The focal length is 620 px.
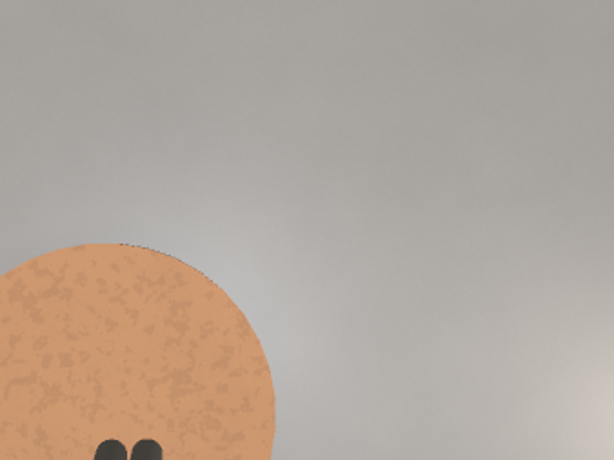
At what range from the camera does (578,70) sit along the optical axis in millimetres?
187

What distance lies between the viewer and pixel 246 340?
16.2 cm

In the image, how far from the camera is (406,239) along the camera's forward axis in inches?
6.91

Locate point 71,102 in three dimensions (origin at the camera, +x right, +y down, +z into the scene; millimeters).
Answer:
(-62, -34, 155)

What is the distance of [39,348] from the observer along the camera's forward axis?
0.491 feet

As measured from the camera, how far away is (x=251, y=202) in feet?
0.545

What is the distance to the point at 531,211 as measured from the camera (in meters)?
0.183

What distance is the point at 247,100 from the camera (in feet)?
0.544

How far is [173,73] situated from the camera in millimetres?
161

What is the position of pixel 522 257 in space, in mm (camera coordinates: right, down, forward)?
(58, 7, 183)
